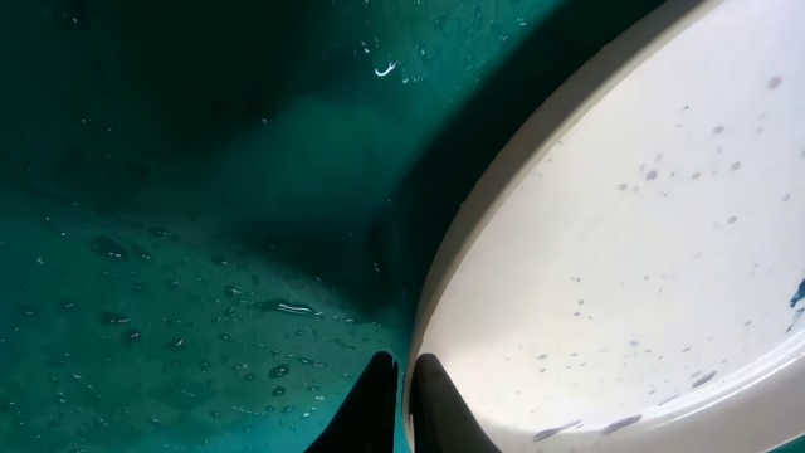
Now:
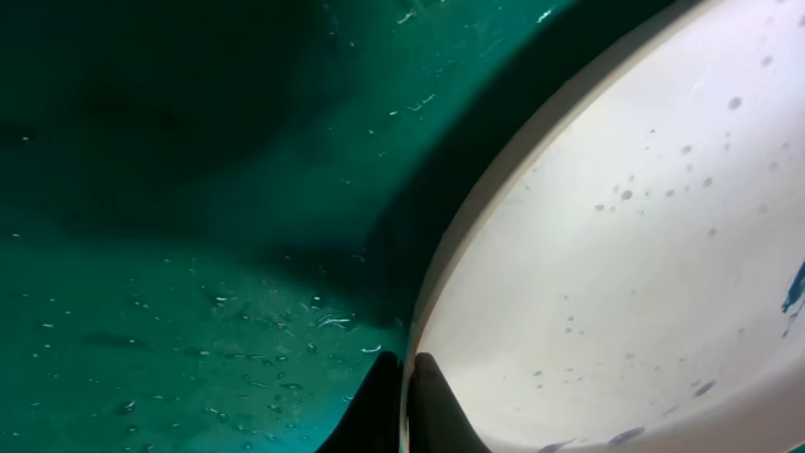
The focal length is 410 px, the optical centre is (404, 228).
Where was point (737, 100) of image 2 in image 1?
moved
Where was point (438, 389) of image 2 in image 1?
on the gripper
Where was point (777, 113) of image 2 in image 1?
out of view
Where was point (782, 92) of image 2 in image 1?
out of view
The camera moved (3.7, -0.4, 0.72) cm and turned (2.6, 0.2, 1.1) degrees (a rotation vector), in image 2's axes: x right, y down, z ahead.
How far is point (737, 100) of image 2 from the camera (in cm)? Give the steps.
Match in image 1: it moved, so can't triangulate
Depth by eye ~ 8.9 cm
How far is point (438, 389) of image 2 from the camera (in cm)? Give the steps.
Match in image 1: it moves with the camera, so can't triangulate
Depth by eye ~ 7.4 cm
